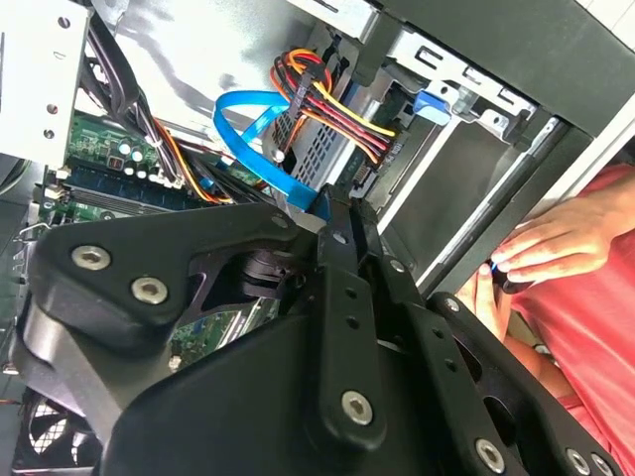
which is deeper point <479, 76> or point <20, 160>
point <20, 160>
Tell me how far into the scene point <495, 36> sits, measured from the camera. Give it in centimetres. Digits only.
14.9
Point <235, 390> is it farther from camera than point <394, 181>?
no
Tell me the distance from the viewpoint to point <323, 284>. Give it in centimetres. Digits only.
9.3
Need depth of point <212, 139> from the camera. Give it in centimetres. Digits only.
27.3
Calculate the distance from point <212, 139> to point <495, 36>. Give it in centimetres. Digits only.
18.8
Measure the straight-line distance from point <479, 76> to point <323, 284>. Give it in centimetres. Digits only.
12.4
